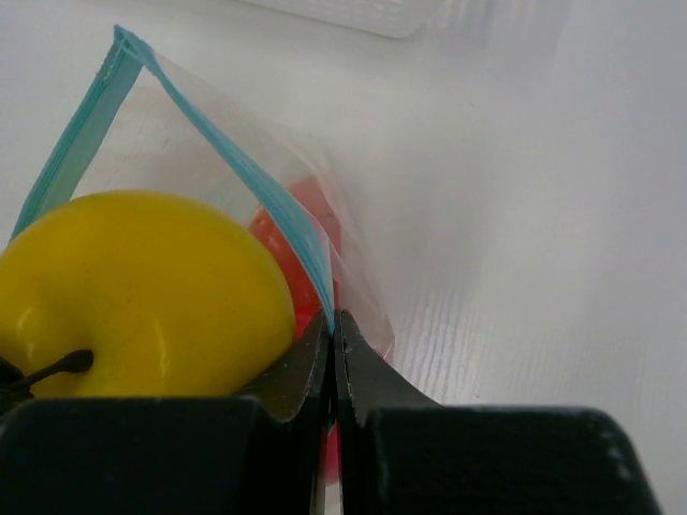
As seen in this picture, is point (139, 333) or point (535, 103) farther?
point (535, 103)

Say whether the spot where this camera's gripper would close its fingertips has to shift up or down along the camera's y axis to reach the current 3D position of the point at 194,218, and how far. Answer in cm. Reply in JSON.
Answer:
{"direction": "up", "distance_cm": 3.1}

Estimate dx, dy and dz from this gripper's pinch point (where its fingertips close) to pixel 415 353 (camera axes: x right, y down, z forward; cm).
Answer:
(5.1, 4.0, 12.5)

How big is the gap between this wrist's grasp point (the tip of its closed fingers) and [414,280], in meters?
0.140

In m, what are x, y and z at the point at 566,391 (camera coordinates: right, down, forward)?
(0.147, 0.086, 0.274)

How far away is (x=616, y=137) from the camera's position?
294mm

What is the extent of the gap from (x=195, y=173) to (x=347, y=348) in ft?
0.718

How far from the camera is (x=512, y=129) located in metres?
0.292

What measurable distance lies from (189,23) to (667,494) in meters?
0.450

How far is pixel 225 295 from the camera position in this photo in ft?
0.318

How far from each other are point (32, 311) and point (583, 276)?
0.300 meters

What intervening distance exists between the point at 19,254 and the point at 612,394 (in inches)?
12.68

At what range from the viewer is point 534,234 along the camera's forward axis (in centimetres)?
28.5

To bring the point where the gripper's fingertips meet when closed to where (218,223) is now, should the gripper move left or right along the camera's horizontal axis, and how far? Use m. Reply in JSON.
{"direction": "left", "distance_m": 0.028}

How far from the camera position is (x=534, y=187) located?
0.288 m

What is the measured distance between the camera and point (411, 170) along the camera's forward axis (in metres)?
0.287

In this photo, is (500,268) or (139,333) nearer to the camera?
(139,333)

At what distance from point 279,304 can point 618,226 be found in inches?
10.88

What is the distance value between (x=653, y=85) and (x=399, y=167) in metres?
0.196

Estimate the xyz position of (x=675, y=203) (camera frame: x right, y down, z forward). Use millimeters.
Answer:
(232, -40, 290)

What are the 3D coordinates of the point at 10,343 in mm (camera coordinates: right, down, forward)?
(-72, 18, 90)

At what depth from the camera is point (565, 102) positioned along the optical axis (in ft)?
0.970

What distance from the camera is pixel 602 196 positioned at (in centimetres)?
28.9

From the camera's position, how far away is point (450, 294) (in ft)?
0.914

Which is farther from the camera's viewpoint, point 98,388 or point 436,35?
point 436,35
